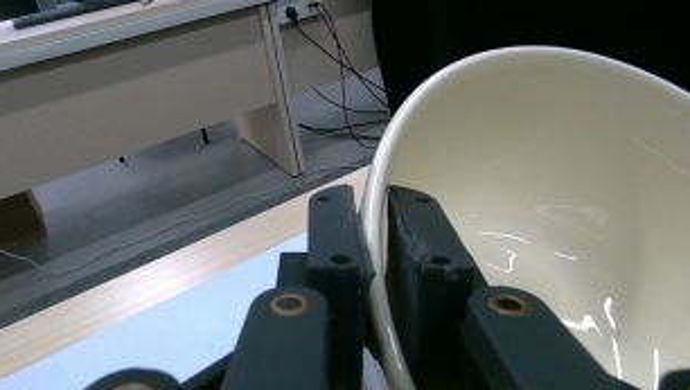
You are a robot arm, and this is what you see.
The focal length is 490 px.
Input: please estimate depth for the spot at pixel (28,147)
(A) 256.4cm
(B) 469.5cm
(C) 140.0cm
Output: (C)
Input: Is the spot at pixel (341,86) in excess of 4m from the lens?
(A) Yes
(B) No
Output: (B)
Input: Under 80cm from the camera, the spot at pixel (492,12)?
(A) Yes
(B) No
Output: (B)
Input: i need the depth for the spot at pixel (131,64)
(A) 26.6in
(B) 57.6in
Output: (B)
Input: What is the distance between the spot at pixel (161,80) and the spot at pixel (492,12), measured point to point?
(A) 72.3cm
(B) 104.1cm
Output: (B)
